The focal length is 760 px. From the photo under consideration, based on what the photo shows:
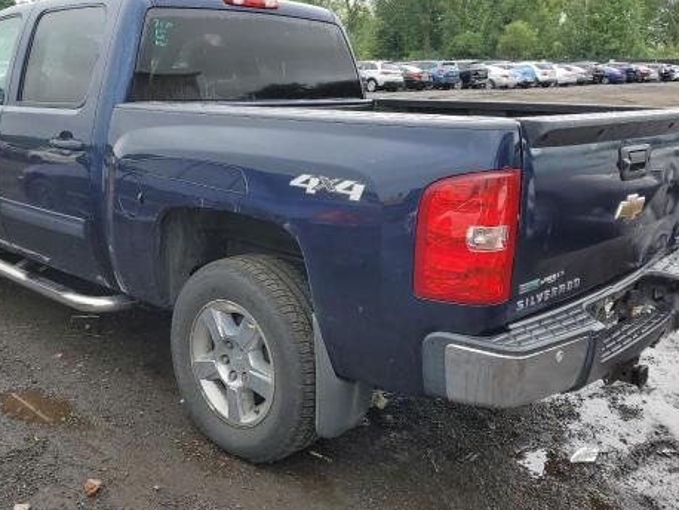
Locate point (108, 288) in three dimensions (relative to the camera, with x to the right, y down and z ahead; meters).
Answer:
(-1.19, 0.17, 3.86)

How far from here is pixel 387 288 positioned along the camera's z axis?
8.45 ft

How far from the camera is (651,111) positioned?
3.14 metres

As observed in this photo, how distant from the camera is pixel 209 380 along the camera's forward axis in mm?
3334

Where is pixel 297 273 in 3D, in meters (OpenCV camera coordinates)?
(-0.17, 0.08, 3.10)

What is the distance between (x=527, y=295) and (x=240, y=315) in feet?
3.97

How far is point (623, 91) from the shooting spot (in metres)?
38.0

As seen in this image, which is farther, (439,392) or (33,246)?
(33,246)

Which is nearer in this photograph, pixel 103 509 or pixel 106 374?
pixel 103 509

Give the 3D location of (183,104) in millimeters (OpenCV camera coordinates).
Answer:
(-734, -707, 3534)

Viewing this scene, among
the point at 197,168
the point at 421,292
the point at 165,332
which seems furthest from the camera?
the point at 165,332

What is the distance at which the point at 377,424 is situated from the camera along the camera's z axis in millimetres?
3671

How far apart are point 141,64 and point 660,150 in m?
2.34

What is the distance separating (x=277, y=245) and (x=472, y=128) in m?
1.15

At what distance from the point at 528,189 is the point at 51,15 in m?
2.99

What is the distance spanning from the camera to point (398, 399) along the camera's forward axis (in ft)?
13.0

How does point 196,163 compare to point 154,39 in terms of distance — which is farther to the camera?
point 154,39

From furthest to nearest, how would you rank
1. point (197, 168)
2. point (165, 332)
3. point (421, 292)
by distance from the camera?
1. point (165, 332)
2. point (197, 168)
3. point (421, 292)

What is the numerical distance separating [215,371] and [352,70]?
2.35m

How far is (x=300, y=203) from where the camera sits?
2751mm

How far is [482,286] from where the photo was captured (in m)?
2.46

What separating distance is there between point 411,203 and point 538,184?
41 cm

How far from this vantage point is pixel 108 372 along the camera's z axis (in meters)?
4.10
